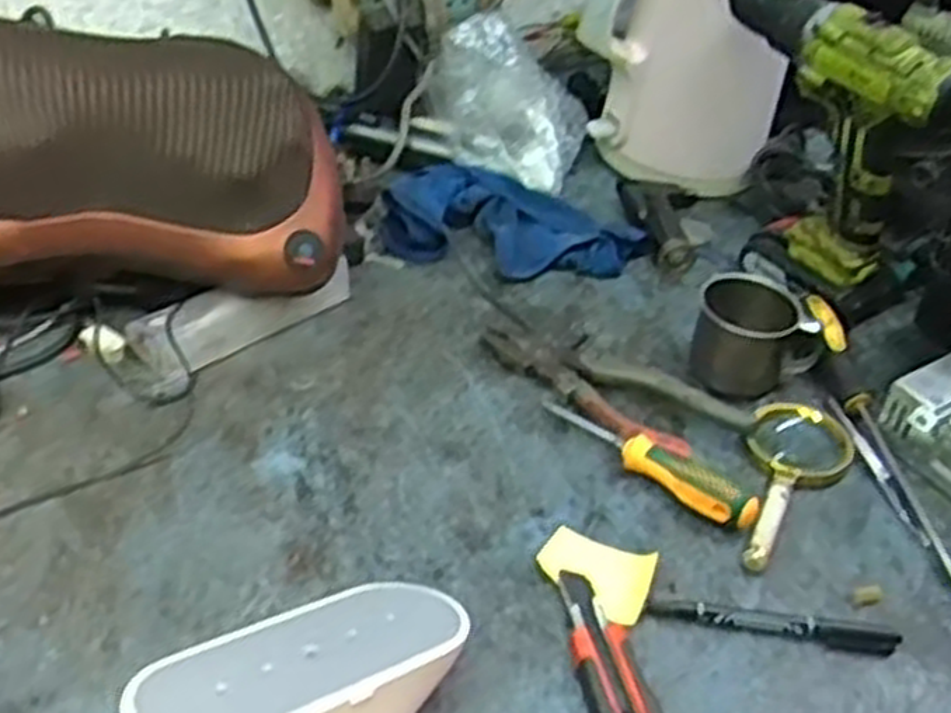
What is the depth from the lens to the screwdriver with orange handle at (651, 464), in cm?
66.8
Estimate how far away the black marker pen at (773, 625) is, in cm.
58.7
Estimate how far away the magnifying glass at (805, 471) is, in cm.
67.7
